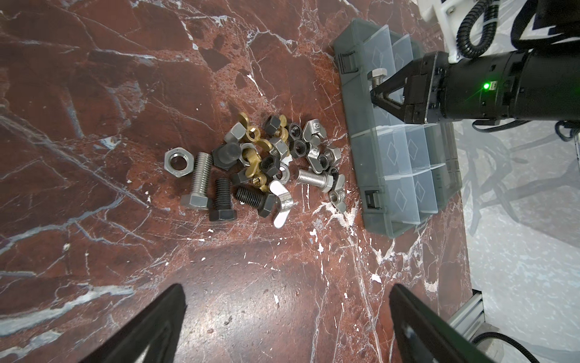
The grey organizer box at (403, 156) lands on which side, left or right, if the image is flipped top-to-bottom?
Right
If the gripper moves right in the camera's view, relative to the large silver hex nut at (176, 153) is it heading toward it or away from it?
Away from it
Which side of the photo is the grey organizer box at (403, 156) on, right or left?
Right
